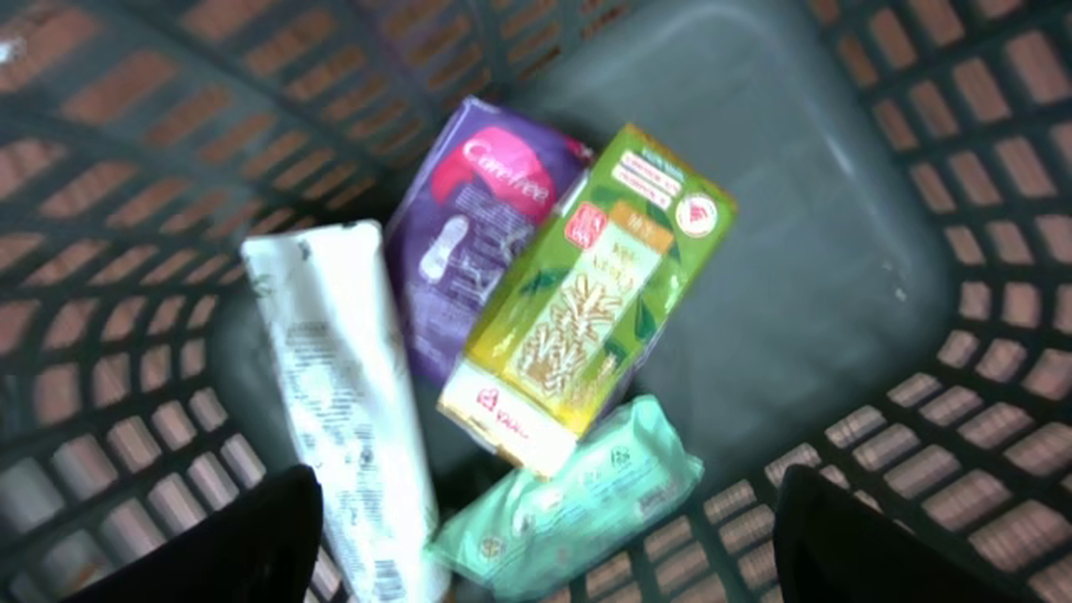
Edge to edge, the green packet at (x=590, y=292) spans 2.4in.
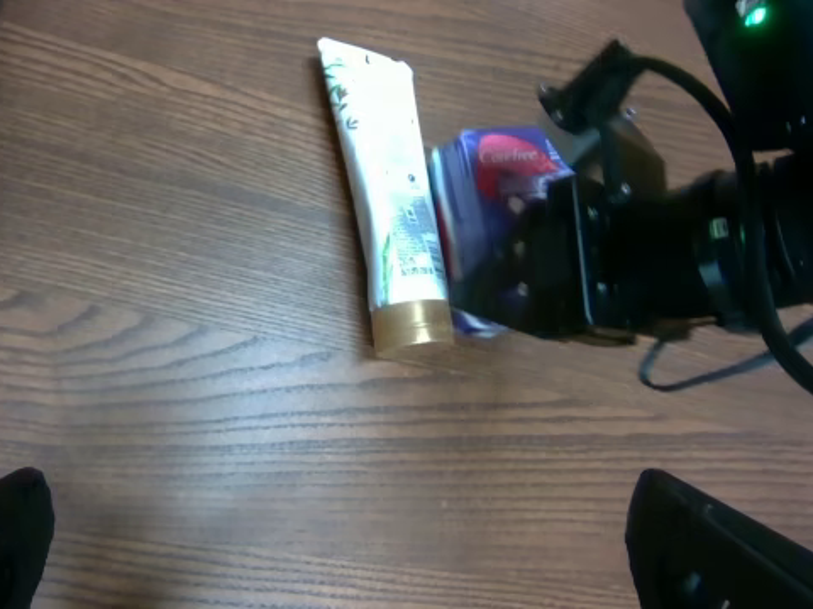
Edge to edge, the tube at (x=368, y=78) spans 1.9in.
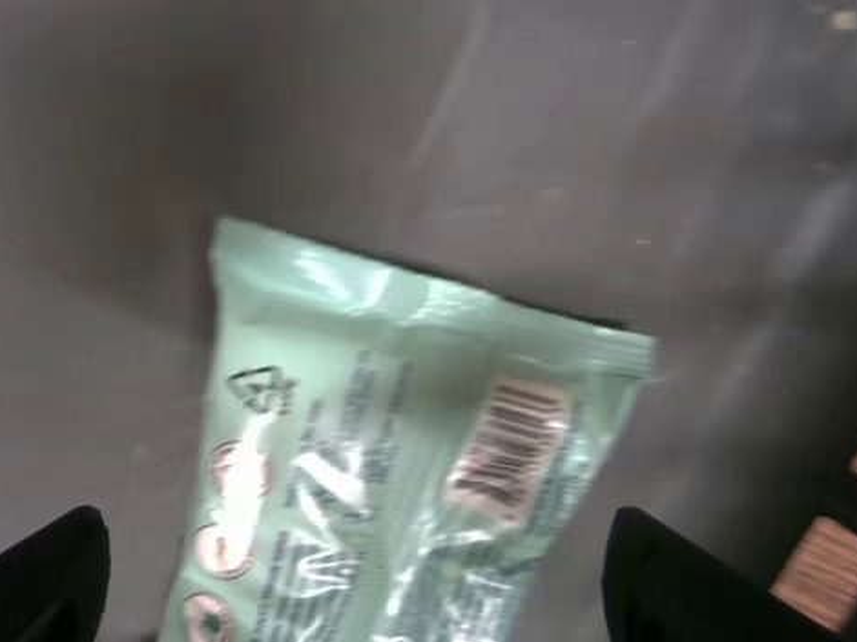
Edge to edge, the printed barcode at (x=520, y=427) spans 0.7in.
